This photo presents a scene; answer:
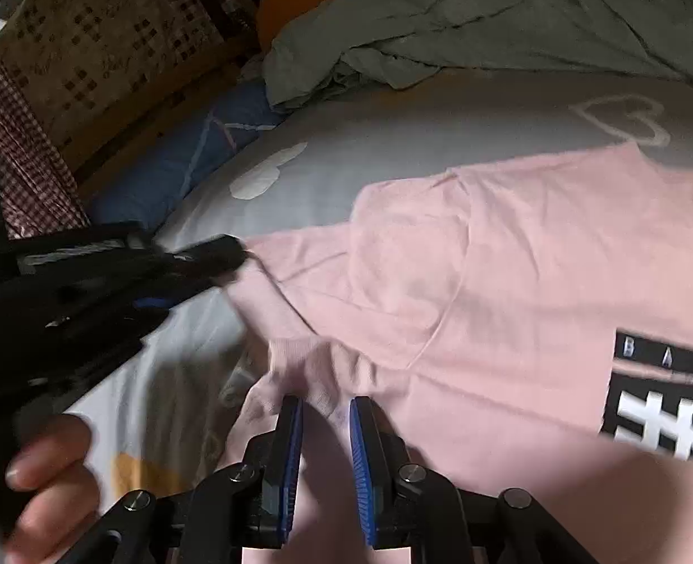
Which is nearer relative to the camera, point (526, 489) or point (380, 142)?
point (526, 489)

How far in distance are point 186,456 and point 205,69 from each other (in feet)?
3.40

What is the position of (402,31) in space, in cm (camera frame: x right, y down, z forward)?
(9.9, -42.6, 46.7)

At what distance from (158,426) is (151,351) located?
2.91 inches

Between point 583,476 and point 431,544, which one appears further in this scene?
point 583,476

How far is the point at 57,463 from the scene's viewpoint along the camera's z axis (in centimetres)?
6.8

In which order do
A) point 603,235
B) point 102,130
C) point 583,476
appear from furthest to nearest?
point 102,130 → point 603,235 → point 583,476

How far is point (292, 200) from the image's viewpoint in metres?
0.31

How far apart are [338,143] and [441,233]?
24.8 cm

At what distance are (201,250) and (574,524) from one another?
18.4 centimetres

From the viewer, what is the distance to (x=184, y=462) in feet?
0.50

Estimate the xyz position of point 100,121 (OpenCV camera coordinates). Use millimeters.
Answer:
(-574, -408, 607)

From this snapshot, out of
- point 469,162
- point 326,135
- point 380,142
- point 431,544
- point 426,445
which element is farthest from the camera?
point 326,135

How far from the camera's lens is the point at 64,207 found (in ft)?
1.03

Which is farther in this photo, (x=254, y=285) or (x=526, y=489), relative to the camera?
(x=254, y=285)

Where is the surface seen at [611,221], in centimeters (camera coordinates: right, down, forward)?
(14.3, -3.7, 14.3)

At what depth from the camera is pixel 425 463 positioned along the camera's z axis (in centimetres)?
10.5

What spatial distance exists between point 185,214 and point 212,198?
1.78 inches

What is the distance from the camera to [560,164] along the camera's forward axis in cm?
19.2

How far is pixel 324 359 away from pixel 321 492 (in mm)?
54

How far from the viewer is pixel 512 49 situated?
0.39 m

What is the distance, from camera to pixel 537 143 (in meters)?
0.23

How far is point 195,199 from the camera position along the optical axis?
451 millimetres
